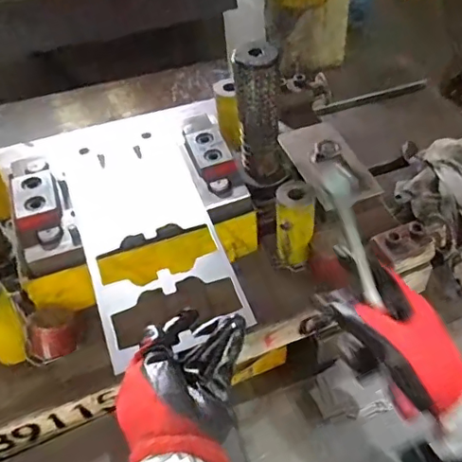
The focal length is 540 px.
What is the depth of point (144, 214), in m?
0.53
